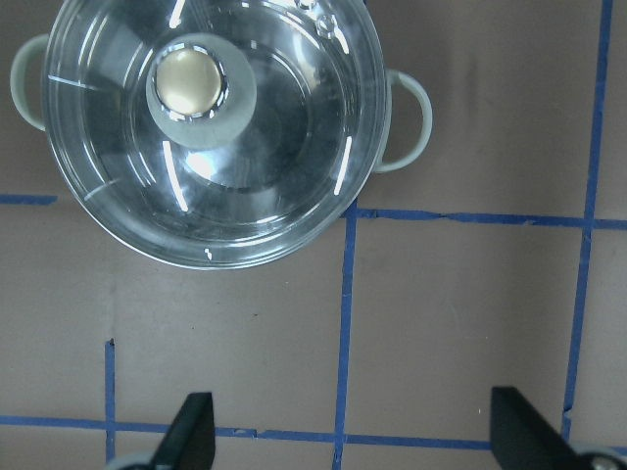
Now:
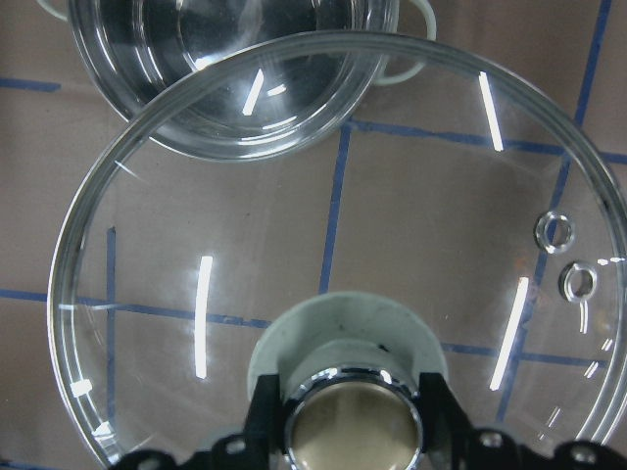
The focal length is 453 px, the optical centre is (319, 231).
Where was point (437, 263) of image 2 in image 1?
[463, 352]
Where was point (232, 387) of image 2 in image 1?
out of view
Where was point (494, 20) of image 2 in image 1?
[491, 98]
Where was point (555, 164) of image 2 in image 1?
[575, 236]
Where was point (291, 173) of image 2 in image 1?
[297, 268]
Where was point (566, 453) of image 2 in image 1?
on the gripper
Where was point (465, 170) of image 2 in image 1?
[481, 250]
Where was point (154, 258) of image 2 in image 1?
[157, 369]
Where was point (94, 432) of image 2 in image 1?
out of view
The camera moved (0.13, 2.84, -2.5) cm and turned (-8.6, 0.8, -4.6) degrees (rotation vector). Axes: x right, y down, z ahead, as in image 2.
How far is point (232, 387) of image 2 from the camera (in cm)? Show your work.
Same point in image 1: out of view, so can't triangulate
Estimated depth ~ 52.8 cm
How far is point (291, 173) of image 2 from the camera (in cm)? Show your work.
Same point in image 1: (297, 268)
Lens distortion: small
With the camera's turn undone = (297, 268) rotated by (8.6, -0.8, 4.6) degrees = (291, 198)
Parallax in y = 198 - 173 = 25 px
Pixels from centre = 198 - 231 = -33 px
Depth = (focal length * move down - pixels from centre * move ahead) / parallax = (453 * 2.84 - (-33) * (-2.5)) / 25 = (1286.52 - 82.5) / 25 = 1204.02 / 25 = 48.2 cm
